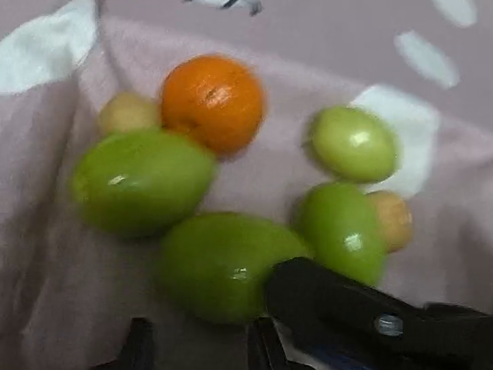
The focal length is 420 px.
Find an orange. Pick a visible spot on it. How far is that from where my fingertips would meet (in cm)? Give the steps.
Where the fingertips would meet: at (201, 330), depth ≈ 13.1 cm
Orange: at (211, 98), depth ≈ 15.5 cm
Ahead = object depth - fingertip depth = 15.5 - 13.1 = 2.4 cm
Right of the fingertips ≈ 0.4 cm
Down from the fingertips ≈ -8.1 cm
Distance = √(ahead² + right² + down²) = √(2.4² + 0.4² + (-8.1)²) = 8.5 cm
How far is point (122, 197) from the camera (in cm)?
12.8
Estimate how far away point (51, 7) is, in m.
0.205
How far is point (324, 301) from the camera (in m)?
0.098
